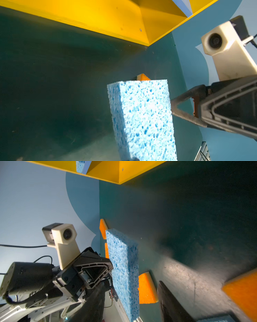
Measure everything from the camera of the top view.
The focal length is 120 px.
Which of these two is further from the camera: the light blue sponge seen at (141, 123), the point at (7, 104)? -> the point at (7, 104)
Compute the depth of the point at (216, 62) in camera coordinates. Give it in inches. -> approx. 6.6 in
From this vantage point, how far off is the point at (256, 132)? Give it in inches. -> approx. 4.3 in
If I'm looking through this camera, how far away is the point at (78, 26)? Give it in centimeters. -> approx. 22.8 cm
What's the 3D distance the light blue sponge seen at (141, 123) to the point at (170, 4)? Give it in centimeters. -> approx. 33.1 cm
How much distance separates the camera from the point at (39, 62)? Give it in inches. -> approx. 6.7 in
